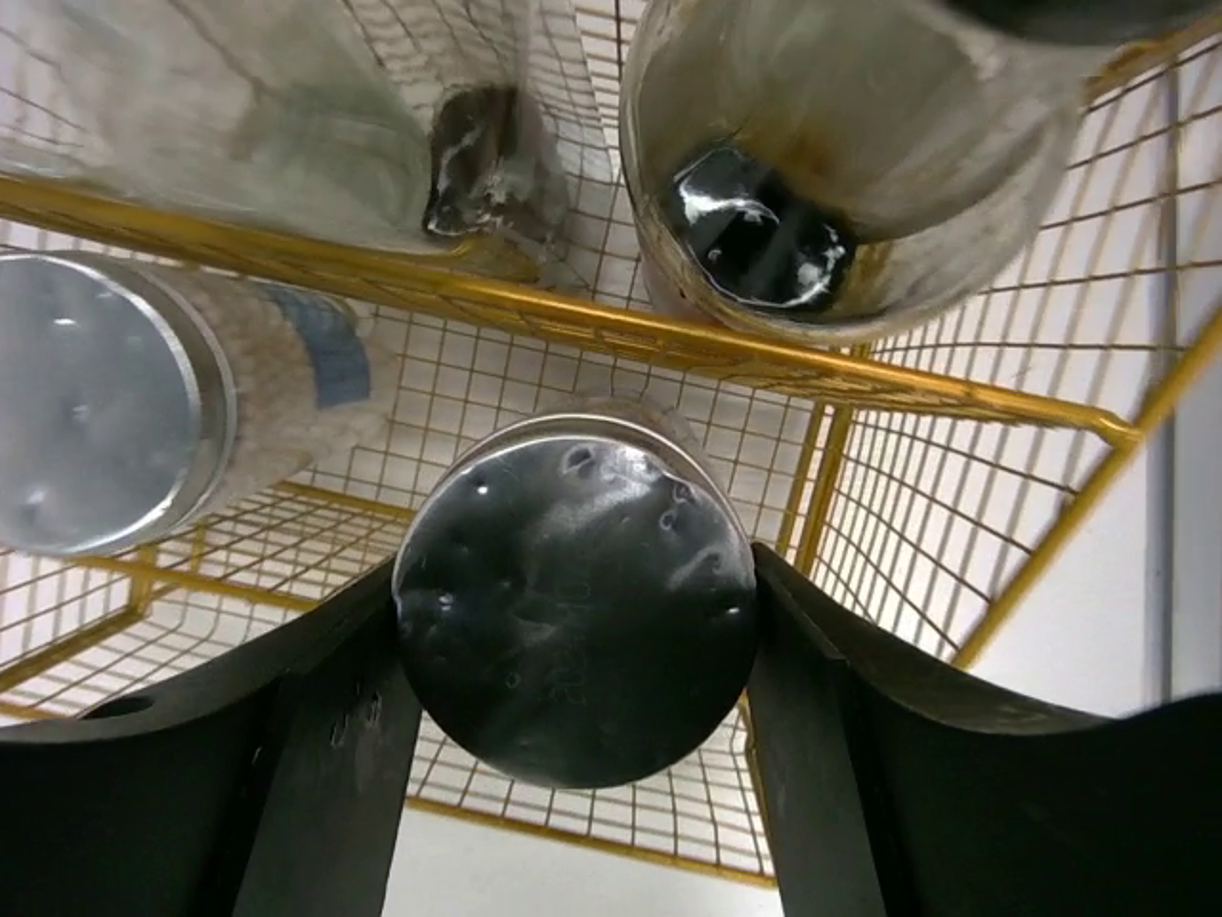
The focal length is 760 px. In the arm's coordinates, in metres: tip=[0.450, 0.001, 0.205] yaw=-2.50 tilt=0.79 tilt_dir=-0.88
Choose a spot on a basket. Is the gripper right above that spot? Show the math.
Basket: at (854, 488)
Going straight down, the gripper lands at: (588, 561)
Gap right in the image ≈ 0.097 m
Gap up in the image ≈ -0.006 m, ignoring height (the point only appears above the landing spot because of the viewpoint)
Image right, in the arm's axes = (cos(yaw), sin(yaw)) = (cos(-2.50), sin(-2.50)) = (-0.801, -0.598)
Image up, in the arm's axes = (-sin(yaw), cos(yaw)) = (0.598, -0.801)
Move = gap right · image right + gap up · image up = 0.097 · (-0.801, -0.598) + (-0.006) · (0.598, -0.801) = (-0.081, -0.053) m
Target = tip + move = (0.450, 0.001) + (-0.081, -0.053) = (0.369, -0.052) m
Distance to move = √((-0.081)² + (-0.053)²) = 0.097 m
Lined up (within 0.02 m)? 0.097 ≥ 0.02, so no
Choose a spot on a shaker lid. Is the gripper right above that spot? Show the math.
Shaker lid: at (100, 386)
Going straight down, the gripper lands at: (588, 561)
Gap right in the image ≈ -0.090 m
Gap up in the image ≈ 0.035 m
Image right, in the arm's axes = (cos(yaw), sin(yaw)) = (cos(-2.50), sin(-2.50)) = (-0.801, -0.598)
Image up, in the arm's axes = (-sin(yaw), cos(yaw)) = (0.598, -0.801)
Move = gap right · image right + gap up · image up = -0.090 · (-0.801, -0.598) + 0.035 · (0.598, -0.801) = (0.093, 0.026) m
Target = tip + move = (0.450, 0.001) + (0.093, 0.026) = (0.543, 0.027) m
Distance to move = √(0.093² + 0.026²) = 0.097 m
Lined up (within 0.02 m)? 0.097 ≥ 0.02, so no
